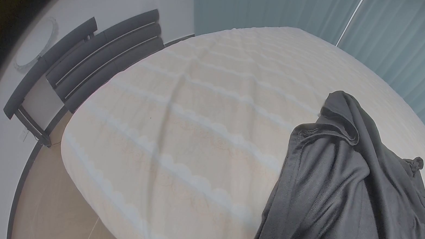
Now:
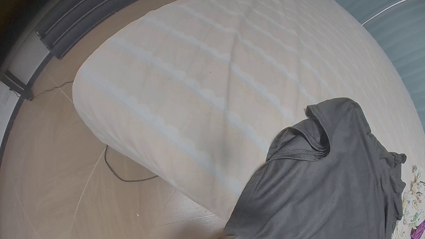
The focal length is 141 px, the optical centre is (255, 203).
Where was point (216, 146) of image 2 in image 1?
[144, 196]
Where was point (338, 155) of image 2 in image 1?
[327, 179]
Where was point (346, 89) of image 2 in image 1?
[323, 99]
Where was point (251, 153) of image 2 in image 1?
[185, 200]
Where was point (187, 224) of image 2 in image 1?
out of view
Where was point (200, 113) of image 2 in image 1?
[133, 161]
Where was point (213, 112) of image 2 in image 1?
[145, 158]
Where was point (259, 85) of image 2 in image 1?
[202, 117]
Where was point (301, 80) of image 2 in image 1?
[258, 100]
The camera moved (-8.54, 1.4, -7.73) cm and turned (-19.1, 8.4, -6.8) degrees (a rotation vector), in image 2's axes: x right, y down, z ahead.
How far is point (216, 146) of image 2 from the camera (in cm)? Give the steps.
Same point in image 1: (144, 196)
Lens distortion: too large to triangulate
Depth ≈ 18.0 cm
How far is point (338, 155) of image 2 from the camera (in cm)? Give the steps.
Same point in image 1: (327, 179)
Lens distortion: too large to triangulate
Depth ≈ 24.7 cm
